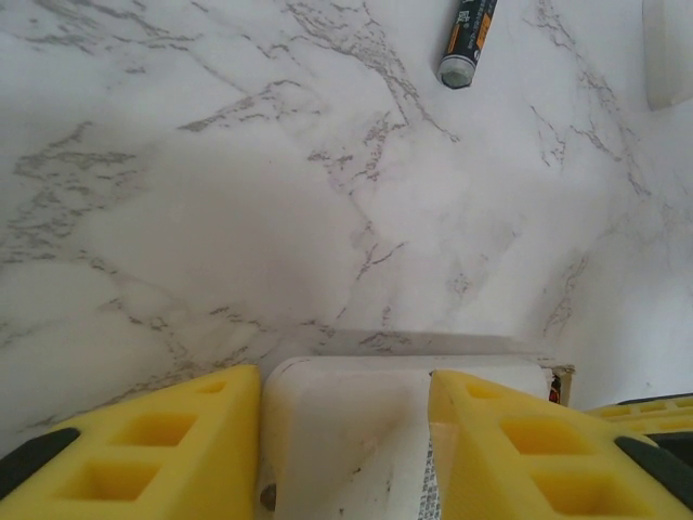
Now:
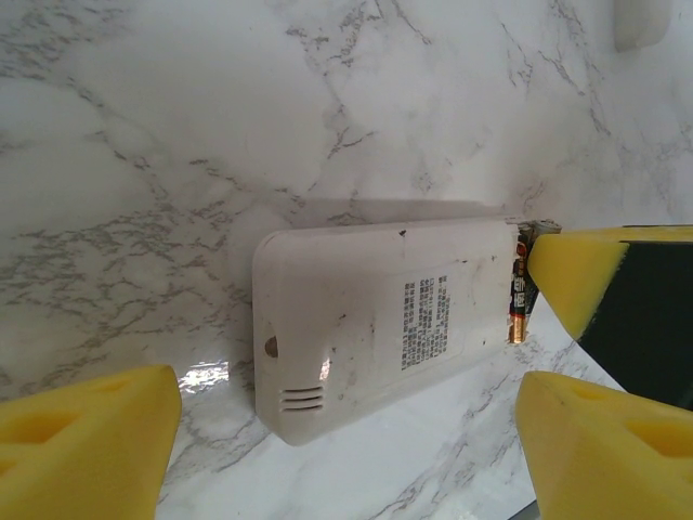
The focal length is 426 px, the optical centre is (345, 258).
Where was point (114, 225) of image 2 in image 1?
[130, 395]
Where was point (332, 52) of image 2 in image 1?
[357, 169]
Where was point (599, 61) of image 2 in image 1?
[633, 123]
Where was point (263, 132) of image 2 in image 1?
[287, 266]
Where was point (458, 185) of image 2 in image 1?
[496, 280]
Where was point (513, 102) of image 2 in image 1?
[548, 182]
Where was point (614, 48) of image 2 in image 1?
[647, 107]
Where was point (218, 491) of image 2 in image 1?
out of view
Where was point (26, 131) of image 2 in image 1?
[35, 315]
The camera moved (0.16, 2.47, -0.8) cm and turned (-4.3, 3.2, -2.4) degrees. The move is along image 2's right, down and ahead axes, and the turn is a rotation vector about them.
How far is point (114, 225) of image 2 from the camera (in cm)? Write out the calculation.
Match in image 1: (130, 395)
Lens distortion: small
Without the rotation = (130, 395) rotated by (4.3, -3.2, 2.4) degrees = (99, 354)
Disparity in y = 354 − 225 = 129 px
Pixels from centre = 354 − 258 = 96 px
Depth = (focal length × move down − pixels from centre × move ahead) / disparity = (426 × 2.47 − 96 × (-0.8)) / 129 = (1052.22 − (-76.8)) / 129 = 1129.02 / 129 = 8.8 cm
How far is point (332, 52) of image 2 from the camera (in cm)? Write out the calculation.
Match in image 1: (357, 169)
Lens distortion: small
Without the rotation = (357, 169) rotated by (4.3, -3.2, 2.4) degrees = (338, 135)
Disparity in y = 135 − 52 = 83 px
Pixels from centre = 135 − 258 = -123 px
Depth = (focal length × move down − pixels from centre × move ahead) / disparity = (426 × 2.47 − (-123) × (-0.8)) / 83 = (1052.22 − 98.4) / 83 = 953.82 / 83 = 11.5 cm
